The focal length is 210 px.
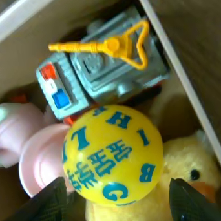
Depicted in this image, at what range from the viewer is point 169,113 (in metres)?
0.179

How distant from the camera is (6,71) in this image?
158mm

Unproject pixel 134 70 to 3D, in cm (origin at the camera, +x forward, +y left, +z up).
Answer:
(11.8, -1.3, 2.3)

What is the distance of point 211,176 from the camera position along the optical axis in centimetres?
14.0

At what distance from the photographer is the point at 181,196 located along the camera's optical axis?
8.0 centimetres

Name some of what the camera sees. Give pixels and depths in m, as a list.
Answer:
- yellow plush duck (193, 166): 0.139 m
- pink plush toy (22, 134): 0.181 m
- grey toy vehicle (103, 68): 0.122 m

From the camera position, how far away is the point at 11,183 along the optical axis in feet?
0.676

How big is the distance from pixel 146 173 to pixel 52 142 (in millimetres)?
77

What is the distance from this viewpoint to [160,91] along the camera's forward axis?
0.175m

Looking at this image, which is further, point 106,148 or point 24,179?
point 24,179

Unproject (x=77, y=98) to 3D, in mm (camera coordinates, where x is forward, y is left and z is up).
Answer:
(133, 20, 7)

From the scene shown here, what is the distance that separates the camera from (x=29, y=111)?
190mm

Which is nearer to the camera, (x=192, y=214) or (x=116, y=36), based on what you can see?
(x=192, y=214)

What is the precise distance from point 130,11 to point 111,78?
38 millimetres

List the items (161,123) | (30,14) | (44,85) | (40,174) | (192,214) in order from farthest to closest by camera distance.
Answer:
(161,123), (40,174), (44,85), (30,14), (192,214)

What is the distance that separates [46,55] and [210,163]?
0.143 m

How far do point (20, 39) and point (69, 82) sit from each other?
0.125ft

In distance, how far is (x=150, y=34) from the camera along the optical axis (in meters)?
0.112
